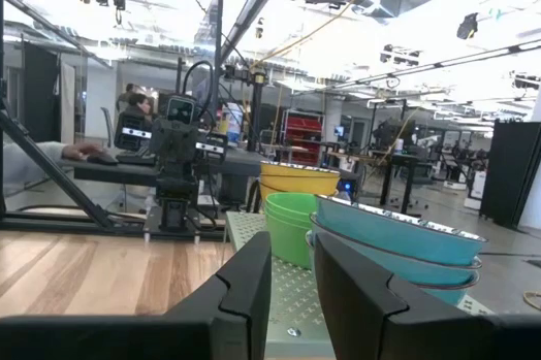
[request] Compute the distance along the gripper's forward axis from the finger tips to the bowl at [416, 237]. Give it in centimetres.
[reply] 8.9 cm
[request] to reach the bowl at [416, 237] do the jaws go right? Answer yes or no.
[reply] yes
